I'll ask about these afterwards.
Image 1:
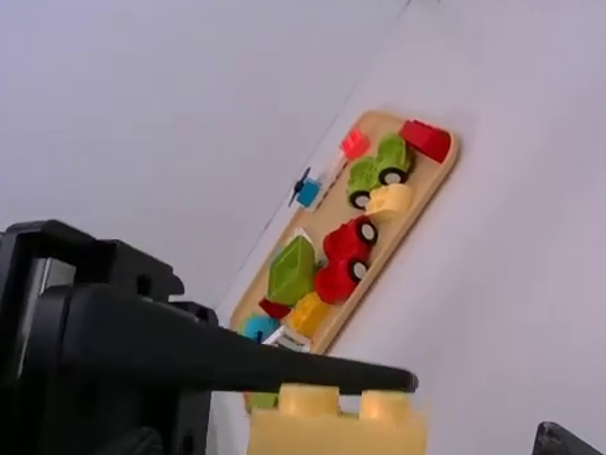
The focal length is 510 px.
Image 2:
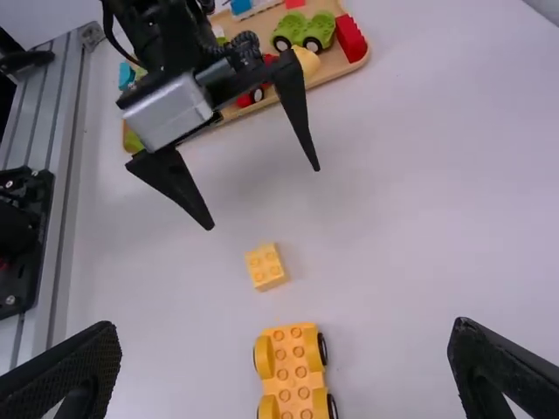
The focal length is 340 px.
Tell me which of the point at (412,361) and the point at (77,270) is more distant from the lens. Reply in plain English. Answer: The point at (77,270) lies farther out.
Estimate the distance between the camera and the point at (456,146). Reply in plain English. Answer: Approximately 0.366 metres.
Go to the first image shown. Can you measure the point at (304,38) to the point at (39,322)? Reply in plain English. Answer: Best guess: 0.757 metres.
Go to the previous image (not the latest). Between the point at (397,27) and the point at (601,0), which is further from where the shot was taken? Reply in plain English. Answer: The point at (397,27) lies farther out.
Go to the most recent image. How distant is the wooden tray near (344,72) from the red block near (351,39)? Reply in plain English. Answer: About 0.040 metres.
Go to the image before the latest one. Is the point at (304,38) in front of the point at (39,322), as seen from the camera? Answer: No.
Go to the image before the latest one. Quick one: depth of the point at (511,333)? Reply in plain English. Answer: About 0.337 metres from the camera.
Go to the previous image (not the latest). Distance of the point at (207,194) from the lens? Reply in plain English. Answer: Around 0.841 metres.
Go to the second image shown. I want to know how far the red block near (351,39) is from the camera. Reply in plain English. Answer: The depth is 0.444 metres.
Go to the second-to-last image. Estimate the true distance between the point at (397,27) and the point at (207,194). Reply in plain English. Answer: My estimate is 0.401 metres.
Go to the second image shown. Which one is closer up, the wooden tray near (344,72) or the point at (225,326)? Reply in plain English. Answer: I'd say the point at (225,326).
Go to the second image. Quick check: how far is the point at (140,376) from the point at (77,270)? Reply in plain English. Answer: 0.172 metres
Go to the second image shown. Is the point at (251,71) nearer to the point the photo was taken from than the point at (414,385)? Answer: Yes.
